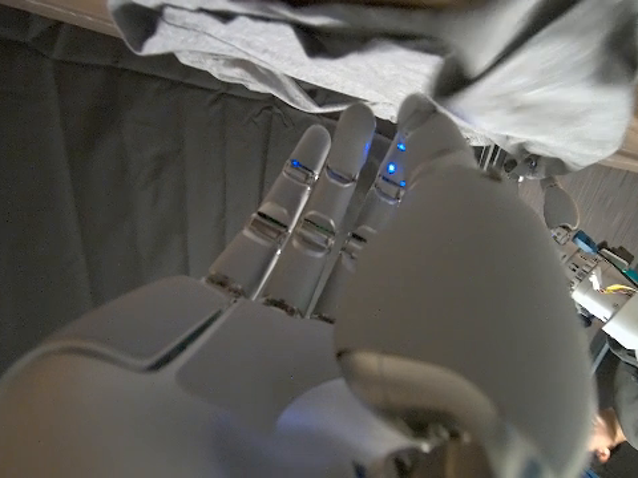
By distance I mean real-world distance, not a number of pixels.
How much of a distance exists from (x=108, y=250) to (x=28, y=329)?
0.791ft

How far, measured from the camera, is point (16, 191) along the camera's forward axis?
65.4cm

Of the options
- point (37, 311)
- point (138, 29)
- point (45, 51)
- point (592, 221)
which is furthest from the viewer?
point (592, 221)

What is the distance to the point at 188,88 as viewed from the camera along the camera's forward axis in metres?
0.685

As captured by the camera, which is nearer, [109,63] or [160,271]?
[109,63]

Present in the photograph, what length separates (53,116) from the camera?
0.633 meters

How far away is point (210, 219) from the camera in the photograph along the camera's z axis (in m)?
0.796

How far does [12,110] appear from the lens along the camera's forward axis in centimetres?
61.3

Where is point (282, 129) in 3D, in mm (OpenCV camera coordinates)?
(-89, -260, 780)

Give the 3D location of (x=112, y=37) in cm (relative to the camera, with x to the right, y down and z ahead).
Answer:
(-39.0, -35.6, 62.4)

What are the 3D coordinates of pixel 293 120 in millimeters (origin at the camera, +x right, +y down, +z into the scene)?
(-62, -284, 782)

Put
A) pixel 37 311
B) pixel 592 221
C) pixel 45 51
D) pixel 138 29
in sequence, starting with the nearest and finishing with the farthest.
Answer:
pixel 138 29 < pixel 45 51 < pixel 37 311 < pixel 592 221

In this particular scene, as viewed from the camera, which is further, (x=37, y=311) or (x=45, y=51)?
(x=37, y=311)

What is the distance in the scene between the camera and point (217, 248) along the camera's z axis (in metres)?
0.828

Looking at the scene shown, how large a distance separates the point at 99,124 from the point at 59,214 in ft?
0.648

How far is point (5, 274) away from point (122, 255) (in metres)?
0.202

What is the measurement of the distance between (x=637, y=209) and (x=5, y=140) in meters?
2.467

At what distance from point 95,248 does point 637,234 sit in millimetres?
2379

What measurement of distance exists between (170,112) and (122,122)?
3.64 inches

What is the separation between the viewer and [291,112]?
30.50 inches

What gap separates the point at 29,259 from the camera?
2.296 feet

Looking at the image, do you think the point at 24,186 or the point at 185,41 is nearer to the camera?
the point at 185,41

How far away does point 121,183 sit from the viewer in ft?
2.310
